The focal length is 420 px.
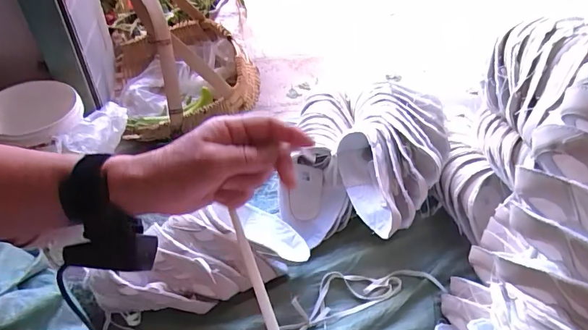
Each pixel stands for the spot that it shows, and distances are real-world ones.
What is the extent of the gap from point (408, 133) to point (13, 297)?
0.77m

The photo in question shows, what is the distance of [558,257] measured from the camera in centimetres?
48.1

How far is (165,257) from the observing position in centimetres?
73.6

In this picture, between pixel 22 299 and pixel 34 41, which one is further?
pixel 34 41

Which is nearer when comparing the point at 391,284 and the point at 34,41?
the point at 391,284

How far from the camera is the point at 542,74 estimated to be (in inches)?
26.57

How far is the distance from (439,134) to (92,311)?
31.88 inches

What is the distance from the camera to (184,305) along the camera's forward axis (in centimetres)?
76.3

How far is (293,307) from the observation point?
797 millimetres

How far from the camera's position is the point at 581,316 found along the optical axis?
17.73 inches

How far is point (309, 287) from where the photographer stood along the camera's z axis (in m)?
0.84

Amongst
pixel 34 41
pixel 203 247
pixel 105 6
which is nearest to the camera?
pixel 203 247

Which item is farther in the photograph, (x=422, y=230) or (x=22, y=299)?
(x=422, y=230)

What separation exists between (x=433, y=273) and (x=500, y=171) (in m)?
0.25

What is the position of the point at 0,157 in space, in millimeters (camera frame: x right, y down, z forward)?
(-224, -6, 322)

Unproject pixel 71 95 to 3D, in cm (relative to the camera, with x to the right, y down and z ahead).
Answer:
(-51.4, -16.0, 97.1)

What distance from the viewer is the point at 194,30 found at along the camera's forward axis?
4.016ft

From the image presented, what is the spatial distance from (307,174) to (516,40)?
1.662 feet

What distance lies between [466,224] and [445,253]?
3.07 inches

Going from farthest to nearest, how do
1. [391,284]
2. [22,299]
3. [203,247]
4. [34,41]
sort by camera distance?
1. [34,41]
2. [391,284]
3. [203,247]
4. [22,299]

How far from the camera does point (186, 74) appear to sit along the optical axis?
1.20 metres

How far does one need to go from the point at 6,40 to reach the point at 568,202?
1.13 m

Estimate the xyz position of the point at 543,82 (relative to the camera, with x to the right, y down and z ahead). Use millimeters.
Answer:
(402, -132, 663)
